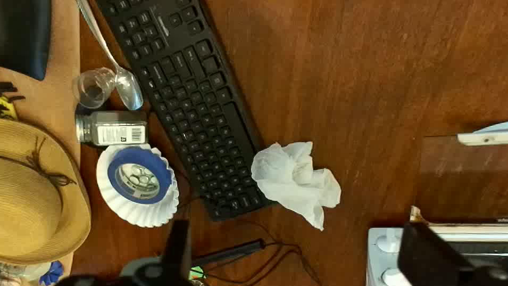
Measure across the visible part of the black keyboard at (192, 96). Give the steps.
True size ~ 13.2 cm
Edges: (158, 114), (233, 75)
Size in the image = sqrt((233 - 158)**2 + (114 - 75)**2) = 85 px
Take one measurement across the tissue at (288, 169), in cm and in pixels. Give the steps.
True size ~ 15.4 cm
Edges: (259, 152), (339, 201)
Size in the image = sqrt((339 - 259)**2 + (201 - 152)**2) = 94 px
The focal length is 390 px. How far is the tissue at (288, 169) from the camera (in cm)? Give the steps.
Distance = focal length * true size / size in the image = 390 * 15.4 / 94 = 63.9 cm
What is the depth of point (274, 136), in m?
0.622
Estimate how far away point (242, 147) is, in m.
0.621
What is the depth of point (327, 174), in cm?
62.5
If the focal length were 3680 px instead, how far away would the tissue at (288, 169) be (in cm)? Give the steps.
Distance = focal length * true size / size in the image = 3680 * 15.4 / 94 = 602.9 cm
